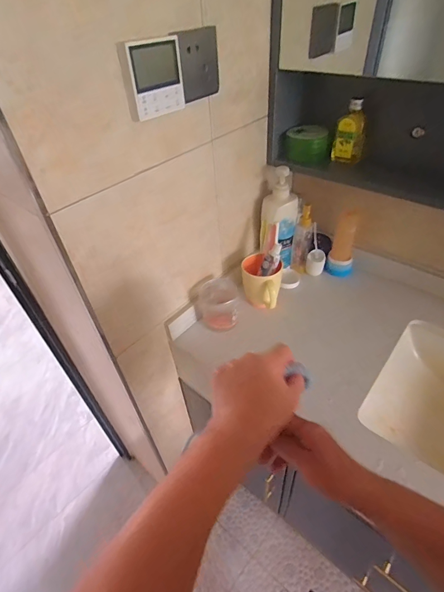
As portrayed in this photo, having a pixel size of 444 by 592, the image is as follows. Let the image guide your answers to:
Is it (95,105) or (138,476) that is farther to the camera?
(138,476)

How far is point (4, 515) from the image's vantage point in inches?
46.34

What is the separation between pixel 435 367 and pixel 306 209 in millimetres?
447

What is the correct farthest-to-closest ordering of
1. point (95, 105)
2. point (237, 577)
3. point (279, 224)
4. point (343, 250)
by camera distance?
point (237, 577) → point (343, 250) → point (279, 224) → point (95, 105)

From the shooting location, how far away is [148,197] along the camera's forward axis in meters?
0.538

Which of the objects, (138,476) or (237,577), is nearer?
(237,577)

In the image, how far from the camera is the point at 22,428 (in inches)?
56.32

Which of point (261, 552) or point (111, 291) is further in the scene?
point (261, 552)

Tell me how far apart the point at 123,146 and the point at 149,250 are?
177 millimetres

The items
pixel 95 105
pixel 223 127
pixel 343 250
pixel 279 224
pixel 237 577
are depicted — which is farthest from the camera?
pixel 237 577

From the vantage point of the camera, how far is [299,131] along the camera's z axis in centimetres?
68.4

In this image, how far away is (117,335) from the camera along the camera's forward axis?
1.956 feet

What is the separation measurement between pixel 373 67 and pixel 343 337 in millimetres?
1526

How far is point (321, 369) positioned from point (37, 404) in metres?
1.313

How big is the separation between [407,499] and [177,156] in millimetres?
543

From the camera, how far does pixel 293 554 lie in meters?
1.085

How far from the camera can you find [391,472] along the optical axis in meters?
0.508

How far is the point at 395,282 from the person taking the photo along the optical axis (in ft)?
2.575

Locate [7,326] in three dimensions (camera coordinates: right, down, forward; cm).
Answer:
(-116.4, 16.5, 182.4)

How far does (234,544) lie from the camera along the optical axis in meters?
1.120

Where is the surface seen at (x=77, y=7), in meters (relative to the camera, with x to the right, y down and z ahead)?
(-0.155, -0.311, 0.362)

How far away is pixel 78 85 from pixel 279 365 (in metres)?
0.394

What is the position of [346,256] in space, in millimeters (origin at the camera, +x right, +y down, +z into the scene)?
(306, -98, 823)
